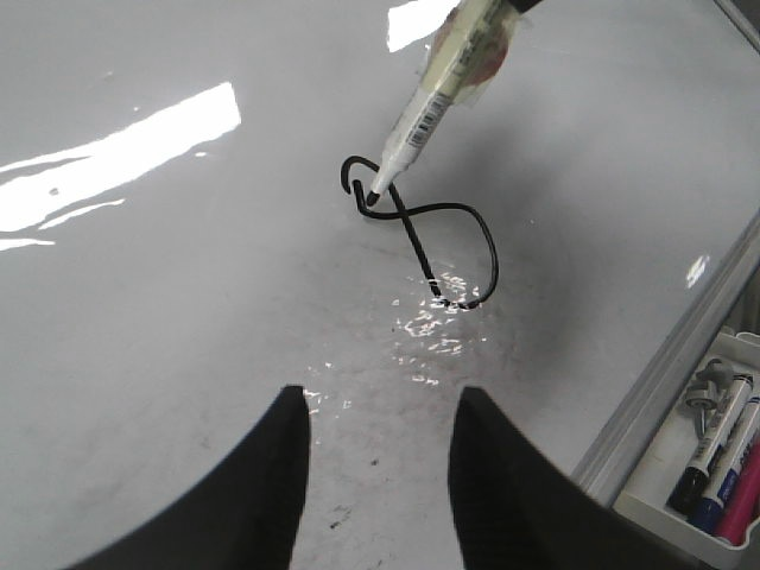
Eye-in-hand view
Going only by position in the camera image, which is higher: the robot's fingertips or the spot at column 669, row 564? the robot's fingertips
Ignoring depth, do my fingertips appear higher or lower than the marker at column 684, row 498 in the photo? higher
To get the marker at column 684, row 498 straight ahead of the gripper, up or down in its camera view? down
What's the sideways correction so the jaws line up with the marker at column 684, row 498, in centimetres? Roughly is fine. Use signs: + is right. 22
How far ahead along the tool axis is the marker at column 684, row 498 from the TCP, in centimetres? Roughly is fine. 23
